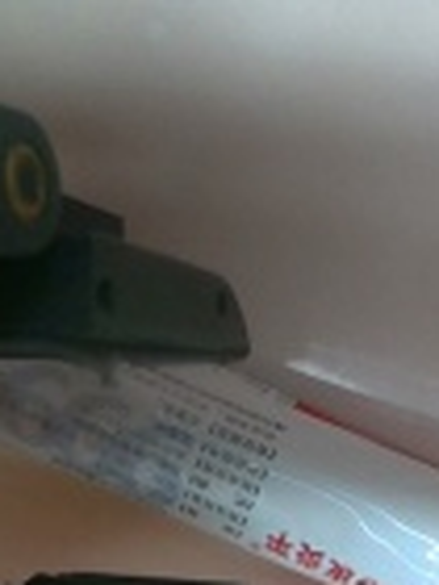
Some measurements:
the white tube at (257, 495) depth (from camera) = 5 inches
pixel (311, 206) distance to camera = 5 inches
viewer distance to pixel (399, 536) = 5 inches
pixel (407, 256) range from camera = 5 inches
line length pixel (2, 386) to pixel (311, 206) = 2 inches
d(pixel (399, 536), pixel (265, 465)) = 1 inch
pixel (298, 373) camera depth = 6 inches
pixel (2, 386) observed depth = 5 inches
